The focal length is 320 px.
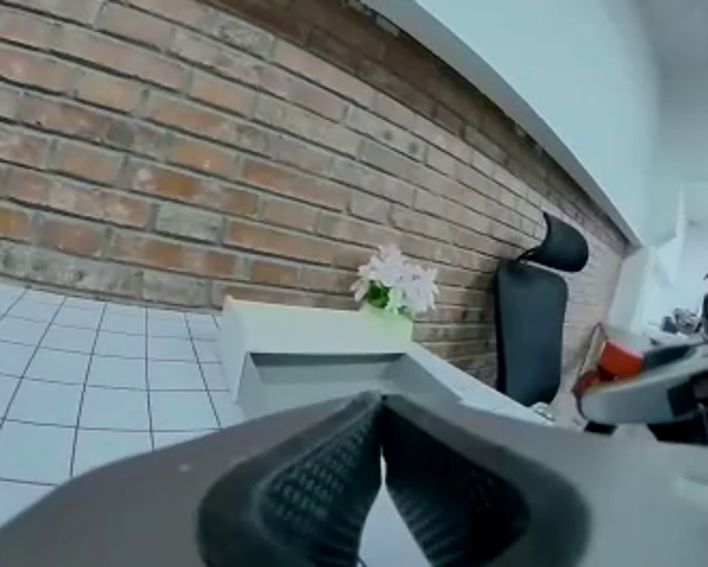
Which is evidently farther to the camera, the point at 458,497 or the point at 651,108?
the point at 651,108

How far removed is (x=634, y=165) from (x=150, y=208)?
223.7 centimetres

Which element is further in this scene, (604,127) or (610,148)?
(610,148)

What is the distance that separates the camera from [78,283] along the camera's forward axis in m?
0.448

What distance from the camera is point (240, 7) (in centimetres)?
43.8

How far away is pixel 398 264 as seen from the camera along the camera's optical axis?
0.621 meters

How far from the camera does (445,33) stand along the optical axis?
0.533m

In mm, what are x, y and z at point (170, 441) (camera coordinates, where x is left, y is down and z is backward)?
(167, 148, -267)

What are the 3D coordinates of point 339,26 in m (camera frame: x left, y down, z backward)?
(0.037, -0.526, -0.540)

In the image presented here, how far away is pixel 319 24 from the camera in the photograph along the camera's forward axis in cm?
52.0

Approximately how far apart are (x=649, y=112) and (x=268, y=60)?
243.3cm

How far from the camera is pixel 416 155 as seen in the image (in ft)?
2.424

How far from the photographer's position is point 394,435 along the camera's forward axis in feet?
0.342

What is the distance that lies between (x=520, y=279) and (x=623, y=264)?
2.033 metres

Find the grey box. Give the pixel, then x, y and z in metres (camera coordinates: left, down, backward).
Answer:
(304,358), at (0.062, 0.094, -0.405)

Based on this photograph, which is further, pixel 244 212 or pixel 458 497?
pixel 244 212

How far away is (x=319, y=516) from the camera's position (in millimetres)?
80

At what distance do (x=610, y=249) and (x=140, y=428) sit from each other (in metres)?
2.544
